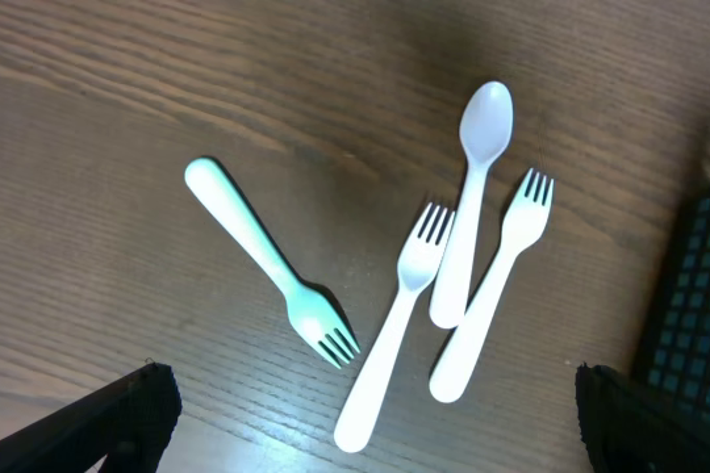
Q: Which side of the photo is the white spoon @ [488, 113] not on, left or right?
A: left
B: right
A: A
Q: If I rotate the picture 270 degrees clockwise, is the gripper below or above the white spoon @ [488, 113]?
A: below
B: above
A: A
